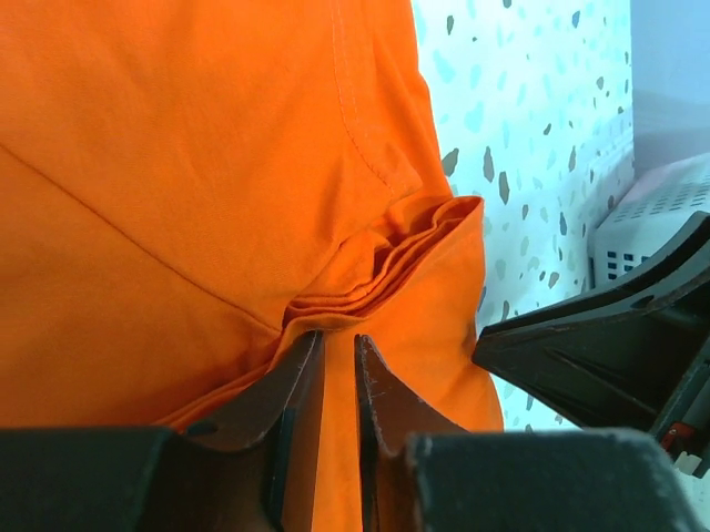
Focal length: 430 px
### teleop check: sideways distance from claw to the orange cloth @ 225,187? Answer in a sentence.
Measured sideways from the fingers, the position of the orange cloth @ 225,187 is 2.9 cm left.

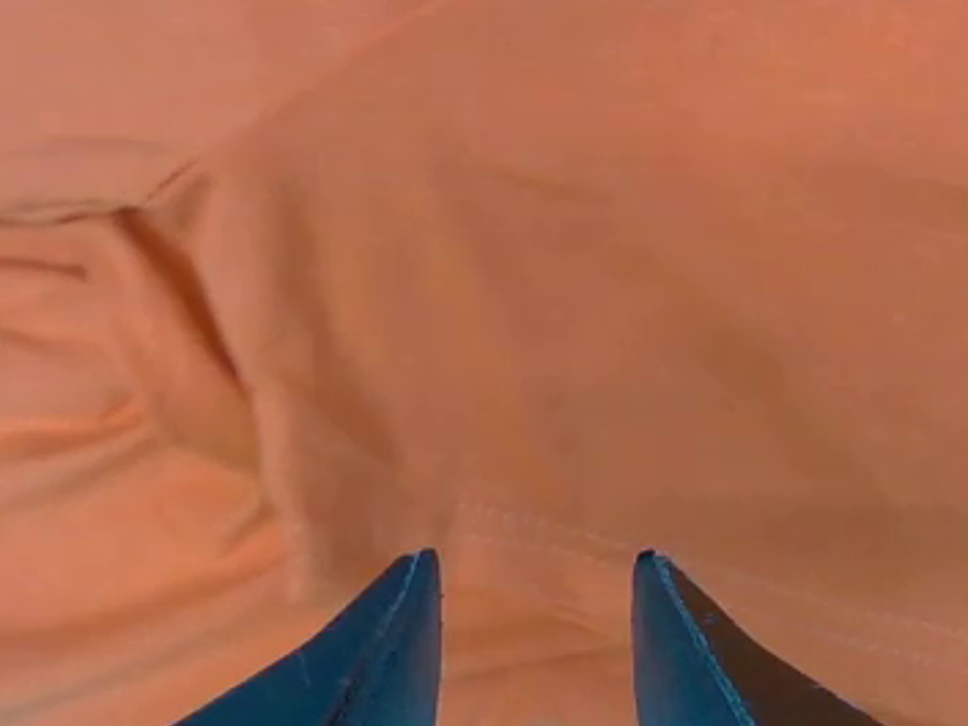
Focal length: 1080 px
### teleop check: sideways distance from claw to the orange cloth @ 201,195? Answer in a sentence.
Measured sideways from the fingers, the position of the orange cloth @ 201,195 is 5.9 cm left.

